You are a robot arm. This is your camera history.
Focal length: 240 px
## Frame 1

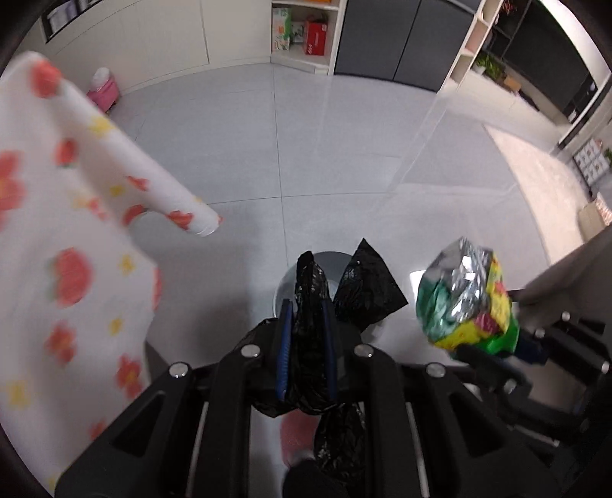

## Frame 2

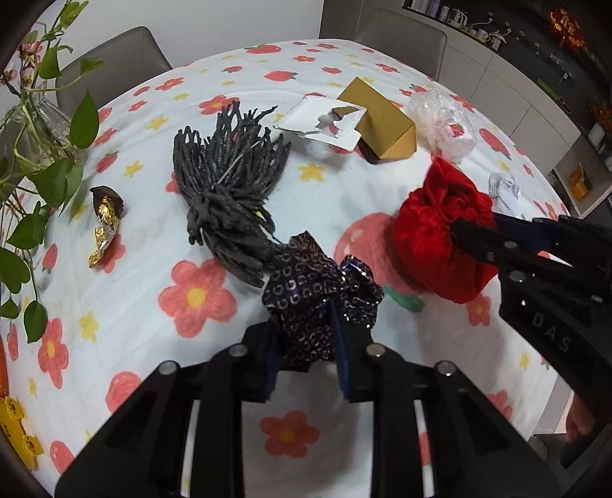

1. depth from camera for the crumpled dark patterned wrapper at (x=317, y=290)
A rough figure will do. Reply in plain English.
Somewhere near 10 centimetres.
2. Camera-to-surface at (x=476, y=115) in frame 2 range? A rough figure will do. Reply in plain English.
Around 33 centimetres.
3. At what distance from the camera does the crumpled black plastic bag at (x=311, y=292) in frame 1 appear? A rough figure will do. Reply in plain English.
Around 11 centimetres.
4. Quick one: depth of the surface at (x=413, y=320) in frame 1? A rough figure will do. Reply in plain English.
I'd say 69 centimetres.
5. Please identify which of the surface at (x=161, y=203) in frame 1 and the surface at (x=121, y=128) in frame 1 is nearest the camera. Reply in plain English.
The surface at (x=161, y=203) in frame 1 is the nearer one.
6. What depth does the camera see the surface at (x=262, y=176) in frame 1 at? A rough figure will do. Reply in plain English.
85 centimetres from the camera.
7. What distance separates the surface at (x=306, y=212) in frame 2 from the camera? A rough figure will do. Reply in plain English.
18 centimetres or so.
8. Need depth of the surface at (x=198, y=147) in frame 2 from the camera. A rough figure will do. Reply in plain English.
Approximately 16 centimetres.
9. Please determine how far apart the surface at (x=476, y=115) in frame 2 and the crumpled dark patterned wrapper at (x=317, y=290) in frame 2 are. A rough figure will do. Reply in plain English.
Roughly 51 centimetres in a straight line.
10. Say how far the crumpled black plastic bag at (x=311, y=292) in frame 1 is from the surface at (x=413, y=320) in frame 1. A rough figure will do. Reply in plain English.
Just about 71 centimetres.
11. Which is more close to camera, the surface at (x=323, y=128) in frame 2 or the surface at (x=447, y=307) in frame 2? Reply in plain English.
The nearer one is the surface at (x=447, y=307) in frame 2.
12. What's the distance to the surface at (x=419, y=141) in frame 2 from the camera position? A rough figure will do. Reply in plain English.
The surface at (x=419, y=141) in frame 2 sits about 24 centimetres away.
